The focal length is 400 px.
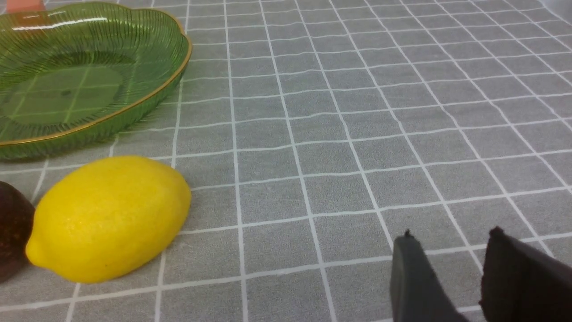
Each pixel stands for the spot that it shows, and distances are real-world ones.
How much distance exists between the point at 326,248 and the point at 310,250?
1.1 cm

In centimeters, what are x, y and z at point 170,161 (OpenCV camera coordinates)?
(-9.7, -0.6, 31.7)

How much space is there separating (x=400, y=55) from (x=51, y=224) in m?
0.374

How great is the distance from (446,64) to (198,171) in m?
0.289

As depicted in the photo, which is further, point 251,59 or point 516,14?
point 516,14

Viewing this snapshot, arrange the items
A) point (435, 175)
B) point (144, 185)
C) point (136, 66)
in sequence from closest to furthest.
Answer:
point (144, 185) < point (435, 175) < point (136, 66)

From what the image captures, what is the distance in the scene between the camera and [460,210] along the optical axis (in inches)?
11.13

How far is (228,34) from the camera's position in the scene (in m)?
0.486

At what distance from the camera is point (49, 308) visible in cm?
22.7

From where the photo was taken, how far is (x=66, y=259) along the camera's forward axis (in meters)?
0.206

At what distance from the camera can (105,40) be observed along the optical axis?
0.447m

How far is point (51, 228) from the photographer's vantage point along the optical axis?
207mm

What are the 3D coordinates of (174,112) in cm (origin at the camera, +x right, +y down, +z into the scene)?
(-10.9, -5.0, 36.7)

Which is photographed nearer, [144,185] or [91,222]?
[91,222]

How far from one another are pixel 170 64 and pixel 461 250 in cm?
31.4

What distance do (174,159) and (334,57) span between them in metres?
0.219

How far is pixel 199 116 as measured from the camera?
0.362 metres

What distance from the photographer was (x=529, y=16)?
531mm

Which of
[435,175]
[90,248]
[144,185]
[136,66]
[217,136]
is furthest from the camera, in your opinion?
[136,66]

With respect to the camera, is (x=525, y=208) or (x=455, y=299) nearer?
(x=455, y=299)

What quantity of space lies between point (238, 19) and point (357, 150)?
0.286 metres

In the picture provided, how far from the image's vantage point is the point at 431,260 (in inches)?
9.90

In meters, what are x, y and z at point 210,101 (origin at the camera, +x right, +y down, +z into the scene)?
(-0.079, -0.062, 0.379)
